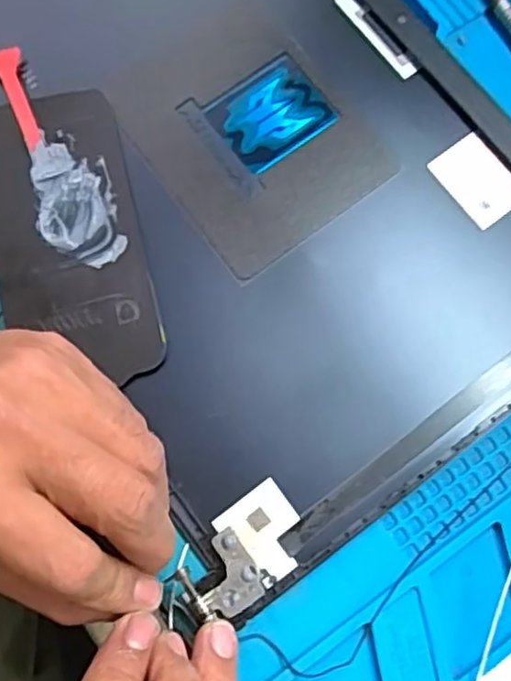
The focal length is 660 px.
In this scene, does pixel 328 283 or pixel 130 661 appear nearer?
pixel 130 661

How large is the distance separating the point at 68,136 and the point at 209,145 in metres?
0.067

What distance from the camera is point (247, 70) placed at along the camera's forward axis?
342mm

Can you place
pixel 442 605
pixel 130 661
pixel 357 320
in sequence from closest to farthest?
pixel 130 661
pixel 442 605
pixel 357 320

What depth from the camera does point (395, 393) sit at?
0.293 m

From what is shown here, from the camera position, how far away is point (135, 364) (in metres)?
0.297

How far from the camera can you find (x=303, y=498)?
282mm

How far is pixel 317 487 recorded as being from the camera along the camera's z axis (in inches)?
11.16

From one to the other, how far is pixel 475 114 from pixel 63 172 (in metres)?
0.200

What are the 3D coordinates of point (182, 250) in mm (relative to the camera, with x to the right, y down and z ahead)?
(-33, -41, 311)

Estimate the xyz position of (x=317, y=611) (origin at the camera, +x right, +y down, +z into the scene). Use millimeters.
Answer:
(26, 115, 272)

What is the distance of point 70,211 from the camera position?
0.318 m

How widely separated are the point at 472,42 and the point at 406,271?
0.138 metres

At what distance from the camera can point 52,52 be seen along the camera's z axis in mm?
354

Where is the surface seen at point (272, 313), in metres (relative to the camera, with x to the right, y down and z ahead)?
(0.008, -0.012, 0.306)

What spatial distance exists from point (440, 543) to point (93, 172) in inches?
9.17

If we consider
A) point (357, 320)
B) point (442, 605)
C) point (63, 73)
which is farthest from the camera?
point (63, 73)

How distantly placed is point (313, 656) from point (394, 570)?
0.050m

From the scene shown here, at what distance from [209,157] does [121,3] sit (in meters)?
0.102

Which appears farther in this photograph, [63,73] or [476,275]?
[63,73]

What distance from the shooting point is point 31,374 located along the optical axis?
0.221 meters

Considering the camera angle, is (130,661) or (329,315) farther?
(329,315)

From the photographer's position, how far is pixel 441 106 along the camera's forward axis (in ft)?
1.100
